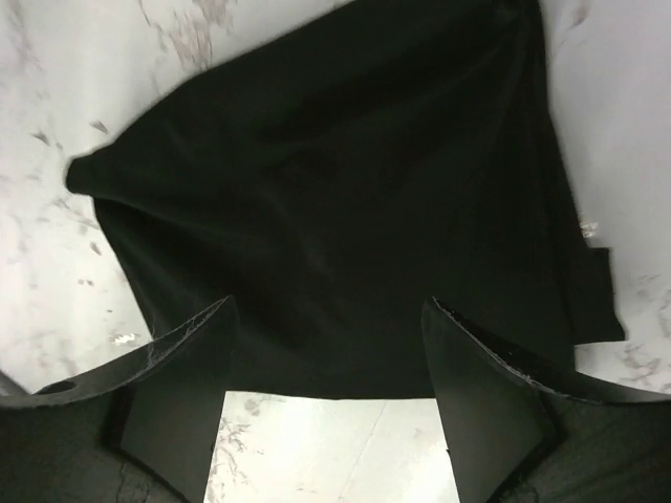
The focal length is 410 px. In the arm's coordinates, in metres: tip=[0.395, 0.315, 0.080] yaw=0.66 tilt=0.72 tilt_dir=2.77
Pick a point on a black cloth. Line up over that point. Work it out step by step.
Black cloth: at (362, 168)
Going straight down, the gripper lands at: (369, 273)
Gap right in the picture ≈ -0.005 m
Gap up in the picture ≈ 0.048 m
Picture right, in the arm's axes = (cos(yaw), sin(yaw)) = (cos(0.66), sin(0.66)) = (0.790, 0.613)
Picture up, in the arm's axes = (-sin(yaw), cos(yaw)) = (-0.613, 0.790)
Move = gap right × picture right + gap up × picture up = -0.005 × (0.790, 0.613) + 0.048 × (-0.613, 0.790) = (-0.033, 0.035) m
Goal = tip + move = (0.395, 0.315) + (-0.033, 0.035) = (0.362, 0.350) m
Length of the move = √((-0.033)² + 0.035²) = 0.048 m
Already lined up (within 0.02 m)? 0.048 ≥ 0.02, so no
